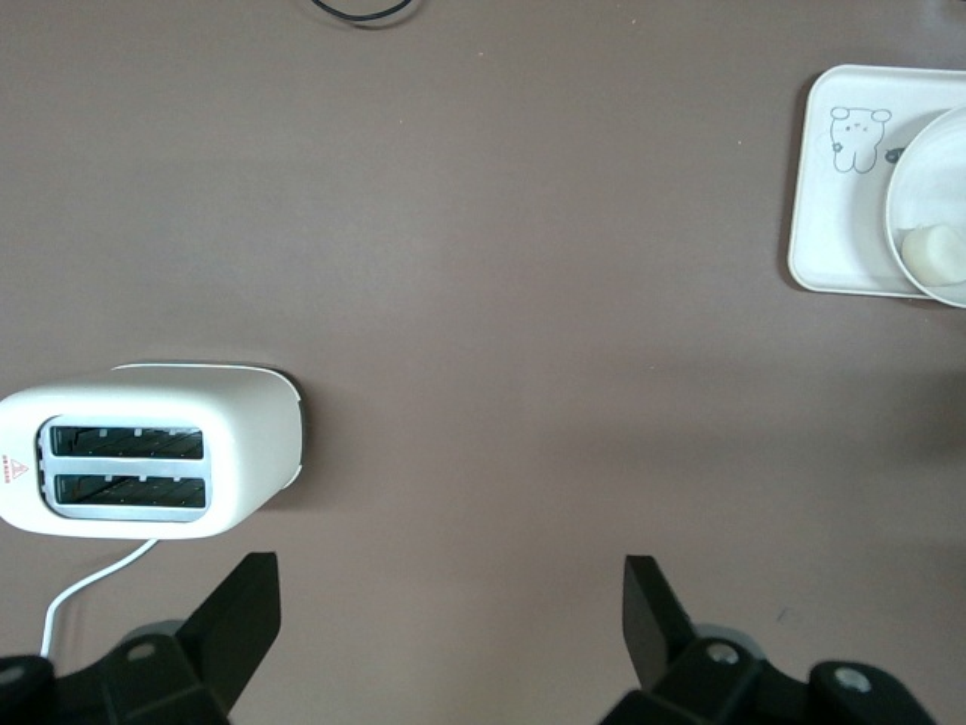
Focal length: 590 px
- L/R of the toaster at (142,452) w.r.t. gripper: Left
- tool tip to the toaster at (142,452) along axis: 338 millimeters
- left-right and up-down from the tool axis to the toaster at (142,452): Left: 291 millimeters / down: 40 millimeters
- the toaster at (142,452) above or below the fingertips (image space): Above
